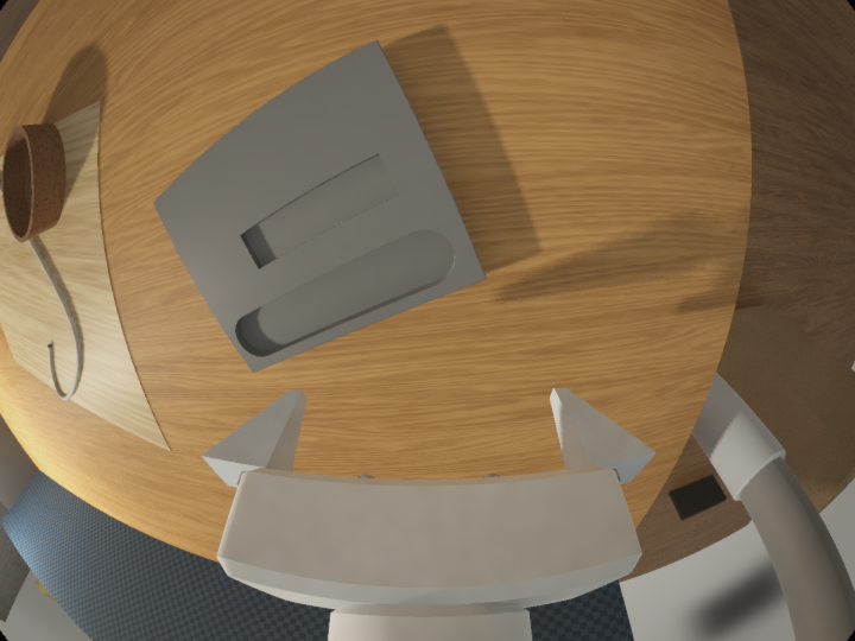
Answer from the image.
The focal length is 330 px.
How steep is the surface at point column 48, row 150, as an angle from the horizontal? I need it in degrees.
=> 87°
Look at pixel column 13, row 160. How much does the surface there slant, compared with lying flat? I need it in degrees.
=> 87°
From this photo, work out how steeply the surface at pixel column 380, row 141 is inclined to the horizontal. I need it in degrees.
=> 0°
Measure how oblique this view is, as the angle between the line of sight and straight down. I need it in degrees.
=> 27°
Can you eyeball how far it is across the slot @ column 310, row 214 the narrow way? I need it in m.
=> 0.02 m
